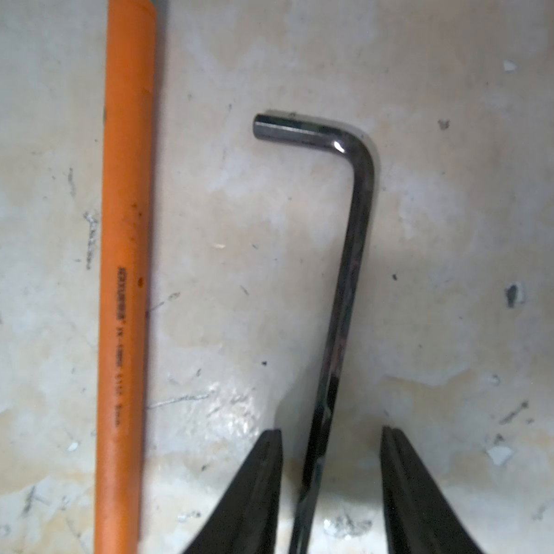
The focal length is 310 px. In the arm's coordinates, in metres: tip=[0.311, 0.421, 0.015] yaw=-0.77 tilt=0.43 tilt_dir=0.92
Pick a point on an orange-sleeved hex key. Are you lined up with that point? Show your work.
Orange-sleeved hex key: pixel (127, 81)
Spot straight below the gripper: (318, 449)
Gap right in the picture ≈ -0.049 m
Gap up in the picture ≈ 0.097 m
Picture right, in the arm's axes = (cos(yaw), sin(yaw)) = (cos(-0.77), sin(-0.77)) = (0.718, -0.696)
Picture up, in the arm's axes = (-sin(yaw), cos(yaw)) = (0.696, 0.718)
Move = gap right × picture right + gap up × picture up = -0.049 × (0.718, -0.696) + 0.097 × (0.696, 0.718) = (0.032, 0.104) m
Target = tip + move = (0.311, 0.421) + (0.032, 0.104) = (0.343, 0.525) m
Distance to move = √(0.032² + 0.104²) = 0.109 m
Lined up (within 0.02 m)? 0.109 ≥ 0.02, so no
